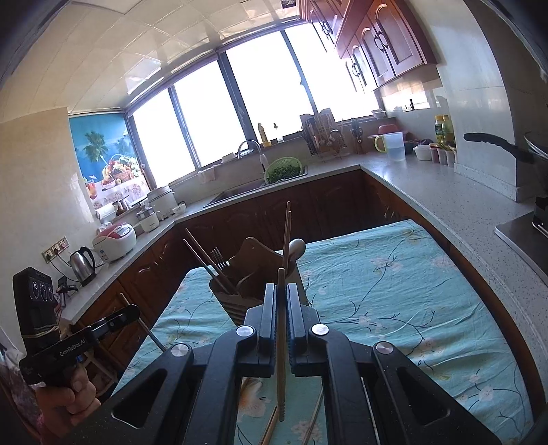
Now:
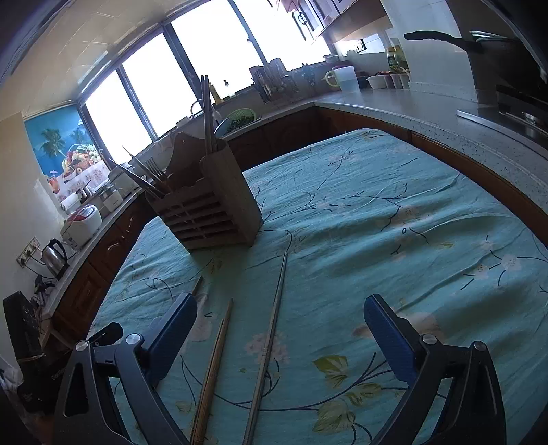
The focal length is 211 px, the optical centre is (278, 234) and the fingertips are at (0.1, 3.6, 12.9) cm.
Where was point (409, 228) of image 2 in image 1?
[423, 361]
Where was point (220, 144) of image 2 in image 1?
[291, 266]
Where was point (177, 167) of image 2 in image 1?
[242, 266]
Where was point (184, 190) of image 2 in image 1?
[253, 300]
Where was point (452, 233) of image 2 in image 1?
[453, 367]
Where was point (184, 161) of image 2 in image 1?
[250, 262]
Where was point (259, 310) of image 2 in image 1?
[305, 403]
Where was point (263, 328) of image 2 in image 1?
[307, 417]
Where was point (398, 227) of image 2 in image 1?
[416, 357]
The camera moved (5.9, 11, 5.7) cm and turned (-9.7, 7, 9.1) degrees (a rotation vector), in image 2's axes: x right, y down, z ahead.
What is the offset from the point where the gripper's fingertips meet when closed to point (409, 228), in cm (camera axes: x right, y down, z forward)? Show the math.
Same point in image 1: (423, 361)
Lens distortion: too large to triangulate
Estimated depth ≈ 19.1 cm
Right of the camera ≈ 13.7 cm
Down from the camera ≈ -0.6 cm
From the fingertips = (right, down, depth) - fingertips = (13.7, -0.6, 19.1) - (0.1, 3.6, 12.9) = (13.6, -4.2, 6.2) cm
Between the fingers? no
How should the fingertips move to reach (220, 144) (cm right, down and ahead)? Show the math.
Same point in image 1: (291, 266)
Lens distortion: too large to triangulate
Estimated depth ≈ 25.6 cm
Right of the camera ≈ -7.7 cm
Down from the camera ≈ -12.0 cm
From the fingertips = (right, down, depth) - fingertips = (-7.7, -12.0, 25.6) - (0.1, 3.6, 12.9) = (-7.8, -15.6, 12.7) cm
Between the fingers? no
